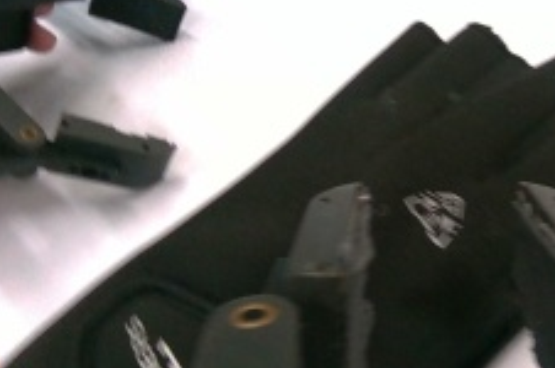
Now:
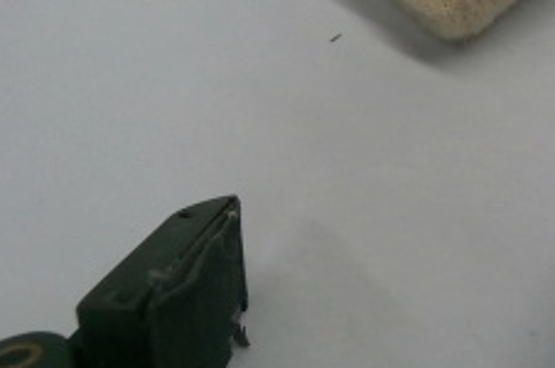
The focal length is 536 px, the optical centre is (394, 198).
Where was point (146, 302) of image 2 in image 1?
on the gripper
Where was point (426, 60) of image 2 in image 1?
out of view
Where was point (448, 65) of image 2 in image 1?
out of view
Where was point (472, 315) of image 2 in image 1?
out of view
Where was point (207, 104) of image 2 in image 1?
out of view
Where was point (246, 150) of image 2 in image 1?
out of view
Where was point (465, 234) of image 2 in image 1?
out of view
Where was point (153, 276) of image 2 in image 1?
on the gripper
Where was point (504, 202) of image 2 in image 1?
out of view
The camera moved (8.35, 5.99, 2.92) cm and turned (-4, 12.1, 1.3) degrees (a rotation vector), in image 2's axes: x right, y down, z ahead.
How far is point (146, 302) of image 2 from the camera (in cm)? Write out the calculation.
Same point in image 1: it moves with the camera, so can't triangulate
Estimated depth ~ 6.1 cm
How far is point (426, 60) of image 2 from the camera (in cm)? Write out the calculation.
Same point in image 1: out of view, so can't triangulate
Estimated depth ~ 13.6 cm
